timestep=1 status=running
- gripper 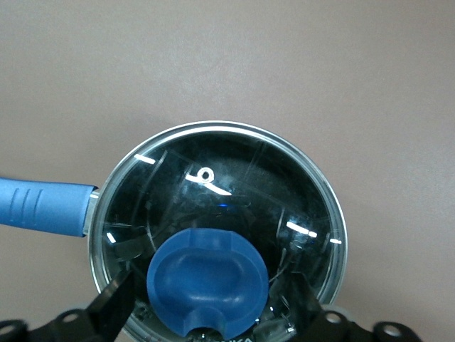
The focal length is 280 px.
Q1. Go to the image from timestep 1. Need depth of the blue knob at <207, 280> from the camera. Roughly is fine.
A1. 0.14 m, roughly.

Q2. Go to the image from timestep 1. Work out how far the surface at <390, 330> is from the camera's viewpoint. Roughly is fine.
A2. 0.09 m, roughly.

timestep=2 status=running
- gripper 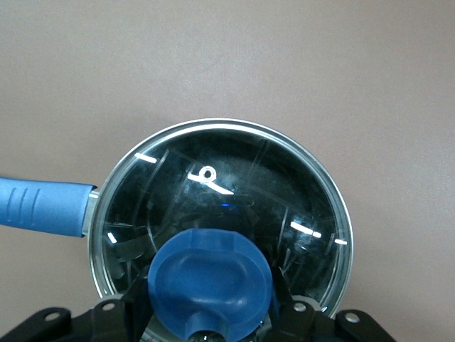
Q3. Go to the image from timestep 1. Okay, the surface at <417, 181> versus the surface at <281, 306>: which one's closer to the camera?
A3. Closer: the surface at <281, 306>

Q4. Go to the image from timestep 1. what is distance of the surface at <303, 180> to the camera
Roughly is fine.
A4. The camera is 0.18 m from the surface at <303, 180>.

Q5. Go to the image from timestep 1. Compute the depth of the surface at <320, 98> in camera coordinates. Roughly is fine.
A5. Around 0.26 m.

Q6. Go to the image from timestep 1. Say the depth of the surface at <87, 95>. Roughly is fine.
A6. 0.26 m from the camera.

